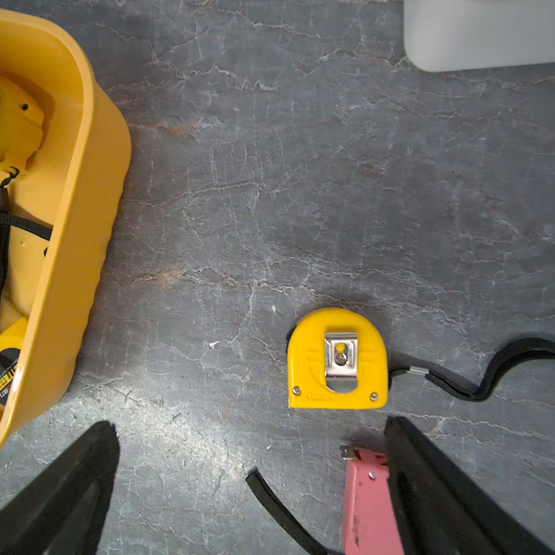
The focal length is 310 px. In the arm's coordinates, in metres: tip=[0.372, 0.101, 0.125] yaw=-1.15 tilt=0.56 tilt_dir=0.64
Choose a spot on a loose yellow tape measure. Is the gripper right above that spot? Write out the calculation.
Loose yellow tape measure: pixel (336, 359)
Going straight down, the gripper lands at: (272, 366)
Offset right in the image ≈ 0.039 m
Offset up in the image ≈ 0.010 m
Image right, in the arm's axes = (cos(yaw), sin(yaw)) = (cos(-1.15), sin(-1.15)) = (0.408, -0.913)
Image up, in the arm's axes = (-sin(yaw), cos(yaw)) = (0.913, 0.408)
Move = offset right · image right + offset up · image up = 0.039 · (0.408, -0.913) + 0.010 · (0.913, 0.408) = (0.025, -0.032) m
New position = tip + move = (0.372, 0.101) + (0.025, -0.032) = (0.397, 0.069) m
Distance to move = √(0.025² + (-0.032)²) = 0.041 m
Lined up (within 0.02 m)? 0.041 ≥ 0.02, so no
